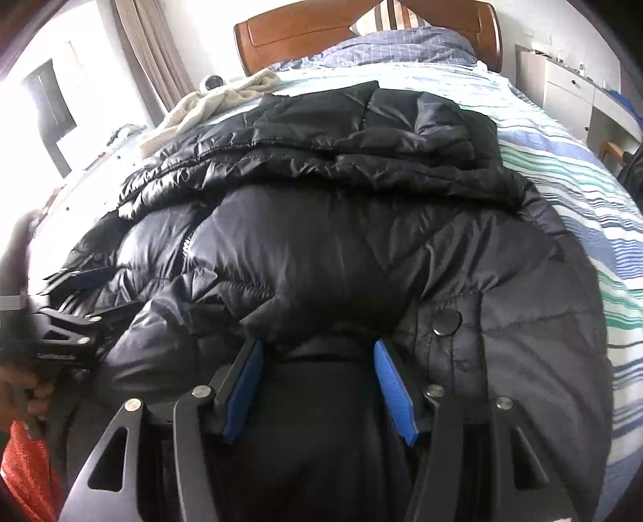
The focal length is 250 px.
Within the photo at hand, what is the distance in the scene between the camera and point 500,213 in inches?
4.73

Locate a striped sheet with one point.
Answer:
(582, 188)

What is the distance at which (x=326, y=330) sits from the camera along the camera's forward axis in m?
0.116

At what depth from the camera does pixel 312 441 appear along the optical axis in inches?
2.87

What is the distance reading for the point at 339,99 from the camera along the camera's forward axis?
0.642 ft

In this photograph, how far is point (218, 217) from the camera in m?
0.149

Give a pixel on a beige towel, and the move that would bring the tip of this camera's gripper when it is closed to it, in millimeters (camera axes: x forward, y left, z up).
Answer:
[209,104], offset (436, 339, 569)

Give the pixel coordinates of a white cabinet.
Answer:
(570, 88)

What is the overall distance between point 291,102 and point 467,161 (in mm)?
181

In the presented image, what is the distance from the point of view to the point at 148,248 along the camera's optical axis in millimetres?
172

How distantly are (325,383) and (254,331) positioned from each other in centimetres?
4.2

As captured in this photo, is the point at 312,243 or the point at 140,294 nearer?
the point at 312,243

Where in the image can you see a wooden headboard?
(305, 32)

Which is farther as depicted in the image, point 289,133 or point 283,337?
point 289,133

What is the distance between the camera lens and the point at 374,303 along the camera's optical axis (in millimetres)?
115

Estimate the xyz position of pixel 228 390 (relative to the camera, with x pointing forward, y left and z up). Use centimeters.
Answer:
(7.2, 3.0, -3.8)

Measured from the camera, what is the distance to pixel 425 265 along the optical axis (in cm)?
11.6

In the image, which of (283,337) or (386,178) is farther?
(386,178)

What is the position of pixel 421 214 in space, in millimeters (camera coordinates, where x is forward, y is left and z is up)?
(130, -60, 36)

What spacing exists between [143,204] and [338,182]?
0.194 meters
